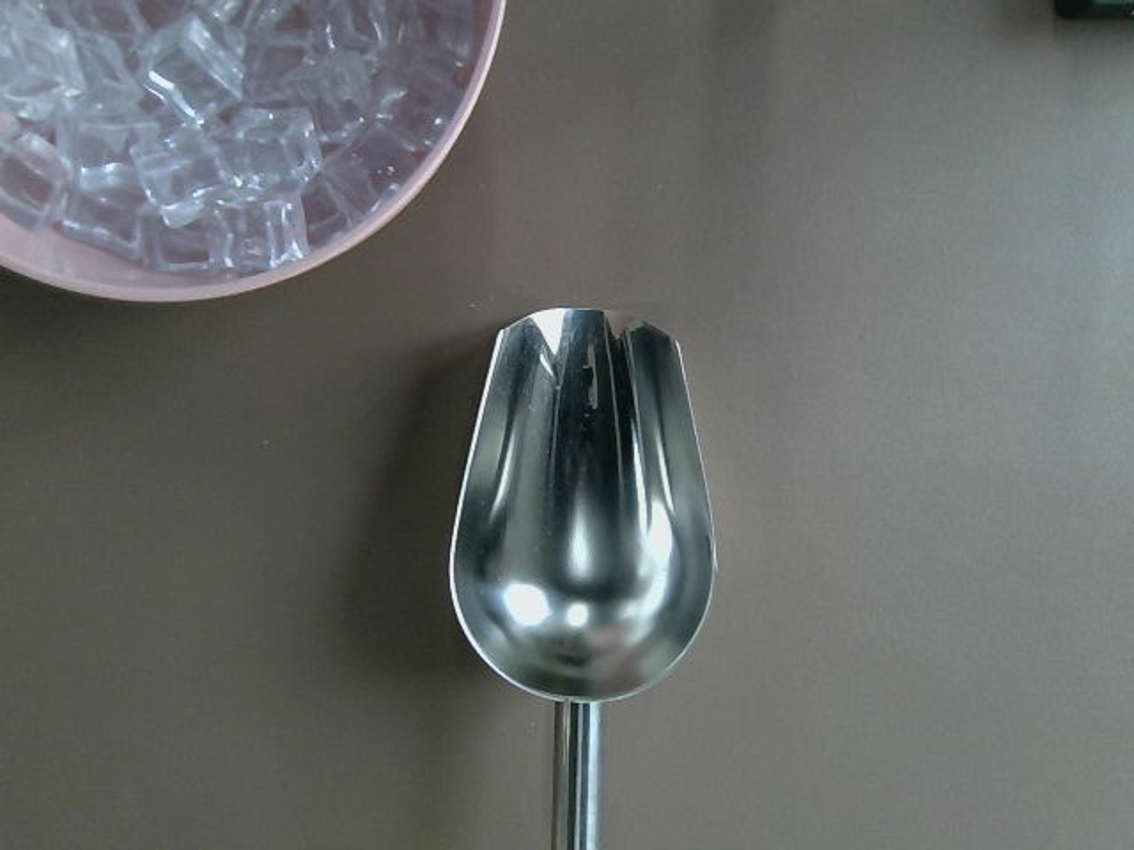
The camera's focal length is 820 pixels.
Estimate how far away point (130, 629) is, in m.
0.338
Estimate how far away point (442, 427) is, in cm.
33.8
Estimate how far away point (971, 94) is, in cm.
33.7
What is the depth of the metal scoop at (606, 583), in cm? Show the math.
True size ≈ 9.7 cm
Opposite edges: (451, 558), (708, 601)
Size in pixels = sqrt((708 - 451)^2 + (601 - 558)^2) = 261 px
Depth = focal length * true size / size in pixels = 820 * 9.7 / 261 = 30.5 cm
